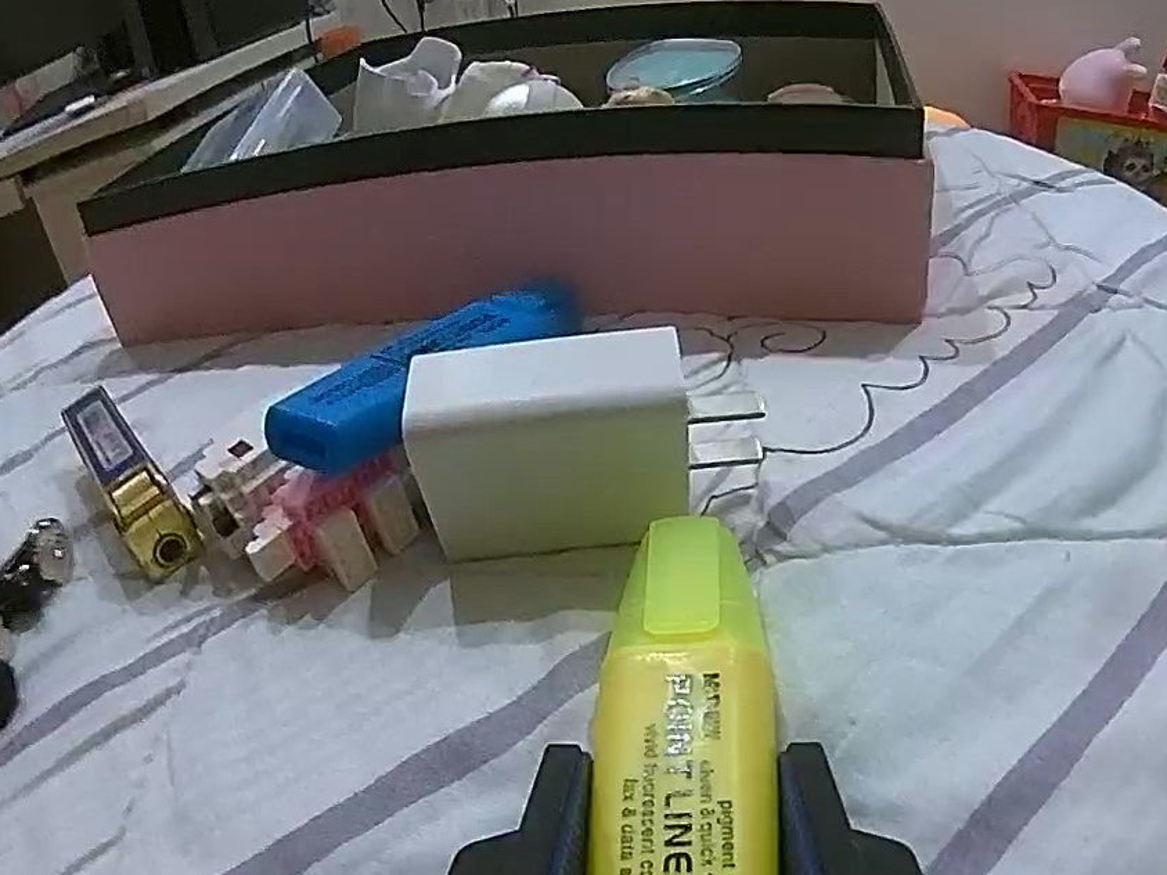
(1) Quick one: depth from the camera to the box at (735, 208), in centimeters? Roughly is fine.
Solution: That's 20 cm.
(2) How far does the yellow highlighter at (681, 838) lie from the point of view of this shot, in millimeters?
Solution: Its depth is about 99 mm.
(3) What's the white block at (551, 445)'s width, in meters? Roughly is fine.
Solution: Somewhere near 0.05 m.
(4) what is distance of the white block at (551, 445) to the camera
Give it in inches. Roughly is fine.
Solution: 6 in from the camera.
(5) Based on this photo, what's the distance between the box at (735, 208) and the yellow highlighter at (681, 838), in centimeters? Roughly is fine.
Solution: They're about 16 cm apart.
